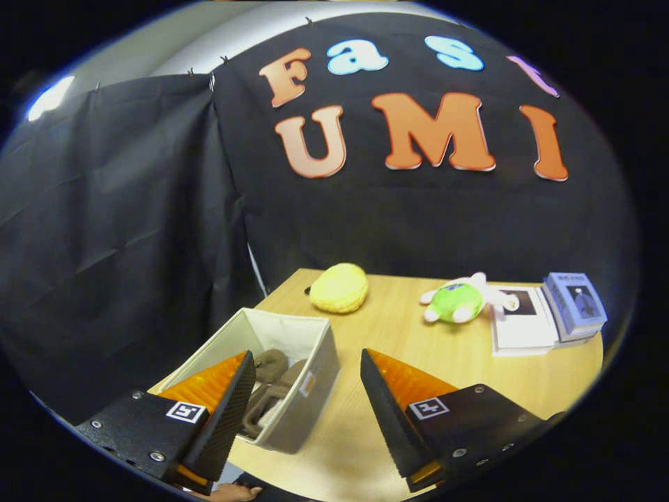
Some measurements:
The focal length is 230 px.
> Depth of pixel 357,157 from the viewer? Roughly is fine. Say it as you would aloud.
seventy-six centimetres
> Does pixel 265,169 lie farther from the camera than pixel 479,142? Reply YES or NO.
YES
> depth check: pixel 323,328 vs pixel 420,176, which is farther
pixel 420,176
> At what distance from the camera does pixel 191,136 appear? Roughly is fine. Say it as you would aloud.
eighty-four centimetres
